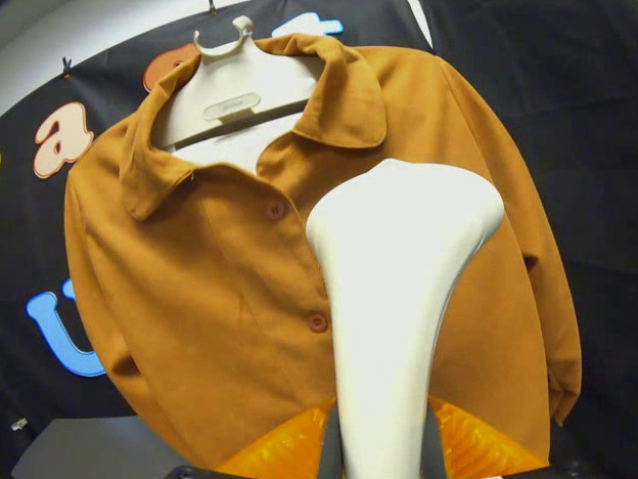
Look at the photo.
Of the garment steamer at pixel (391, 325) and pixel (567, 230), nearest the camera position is the garment steamer at pixel (391, 325).
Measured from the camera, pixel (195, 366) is 0.239 m away.
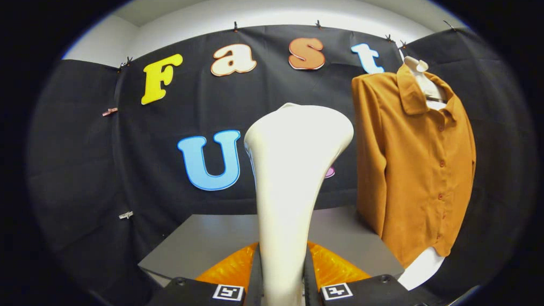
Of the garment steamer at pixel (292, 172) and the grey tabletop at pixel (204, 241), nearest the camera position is the garment steamer.
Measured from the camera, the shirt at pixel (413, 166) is 0.290 m away.
